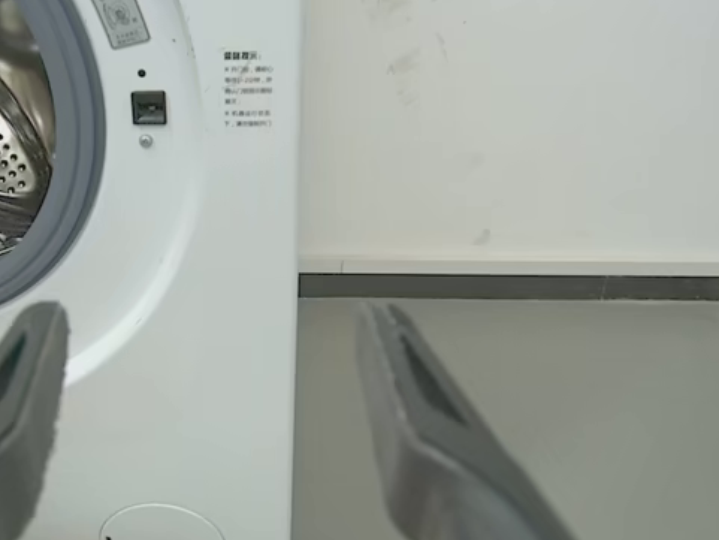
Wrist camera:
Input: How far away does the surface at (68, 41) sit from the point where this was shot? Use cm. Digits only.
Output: 44.0
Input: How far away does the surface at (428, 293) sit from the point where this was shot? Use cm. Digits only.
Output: 121.3
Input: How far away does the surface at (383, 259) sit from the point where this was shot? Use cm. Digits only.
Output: 118.2
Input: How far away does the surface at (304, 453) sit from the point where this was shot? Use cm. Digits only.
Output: 89.2
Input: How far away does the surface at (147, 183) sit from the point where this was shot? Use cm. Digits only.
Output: 49.0
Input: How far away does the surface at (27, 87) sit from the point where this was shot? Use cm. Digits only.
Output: 80.5
